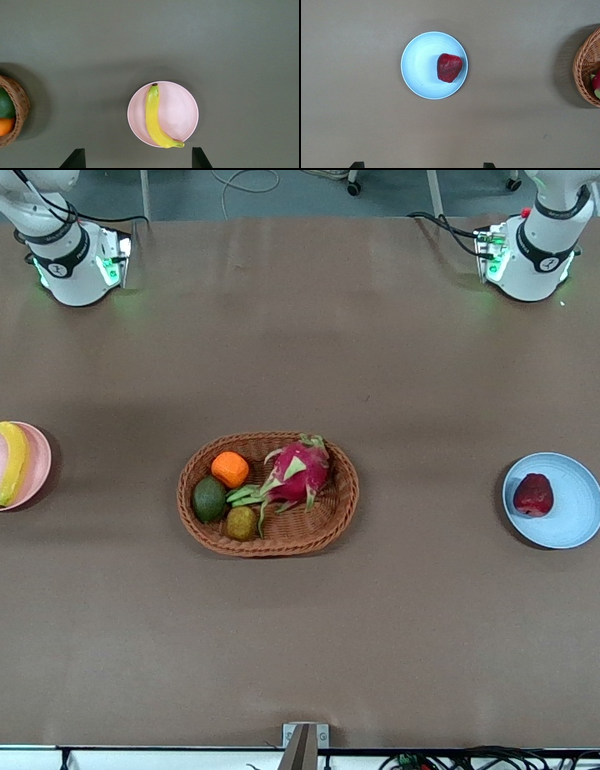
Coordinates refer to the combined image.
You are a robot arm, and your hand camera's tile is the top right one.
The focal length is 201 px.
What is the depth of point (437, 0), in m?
0.580
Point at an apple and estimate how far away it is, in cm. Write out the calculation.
Location: (449, 68)
Opposite edges: (445, 81), (452, 55)
Span in pixels = √((452 - 445)² + (81 - 55)²) = 27 px
True span ≈ 7.9 cm
Depth = focal length × true span / span in pixels = 201 × 7.9 / 27 = 58.8 cm
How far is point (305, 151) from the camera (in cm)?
70.4
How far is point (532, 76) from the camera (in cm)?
61.2
